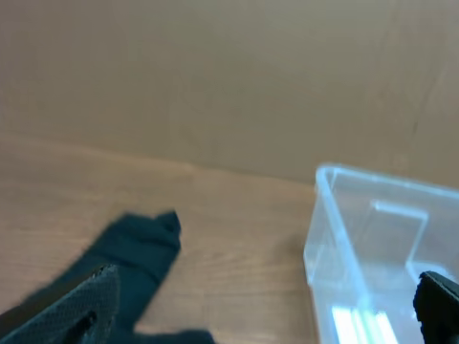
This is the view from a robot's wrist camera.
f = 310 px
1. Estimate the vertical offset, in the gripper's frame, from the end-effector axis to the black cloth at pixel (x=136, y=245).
157 mm down
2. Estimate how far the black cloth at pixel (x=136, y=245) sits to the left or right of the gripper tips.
147 mm to the left
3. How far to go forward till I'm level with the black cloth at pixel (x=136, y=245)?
209 mm
